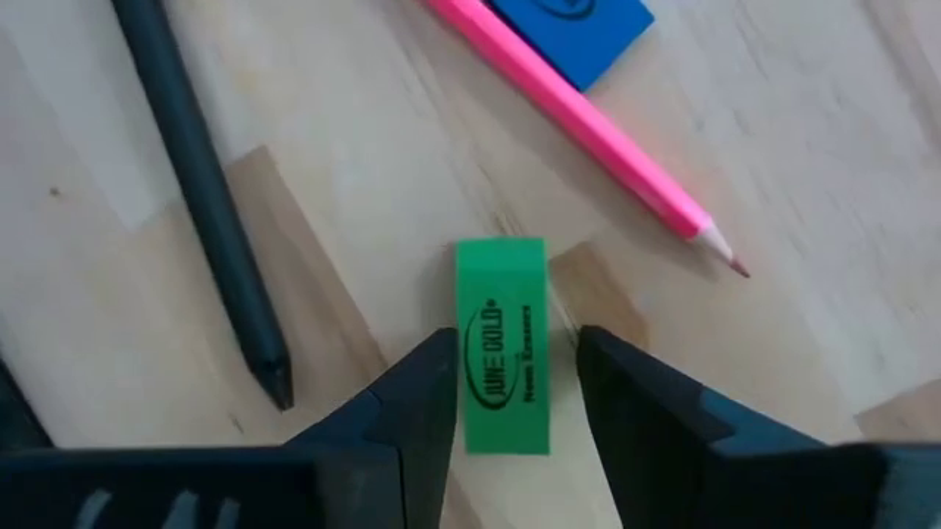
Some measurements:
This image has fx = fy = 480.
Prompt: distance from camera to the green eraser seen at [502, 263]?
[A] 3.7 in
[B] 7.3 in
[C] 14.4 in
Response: A

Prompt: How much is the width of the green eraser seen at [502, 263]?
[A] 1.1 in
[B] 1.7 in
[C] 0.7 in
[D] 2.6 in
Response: C

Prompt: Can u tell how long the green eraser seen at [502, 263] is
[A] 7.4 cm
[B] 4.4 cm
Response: B

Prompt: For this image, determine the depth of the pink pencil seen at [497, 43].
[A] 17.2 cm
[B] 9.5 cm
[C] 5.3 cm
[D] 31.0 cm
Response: B

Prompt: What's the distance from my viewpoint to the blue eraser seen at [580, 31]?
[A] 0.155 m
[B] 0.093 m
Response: B

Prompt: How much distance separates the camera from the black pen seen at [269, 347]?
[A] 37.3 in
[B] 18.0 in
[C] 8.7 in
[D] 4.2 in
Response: D

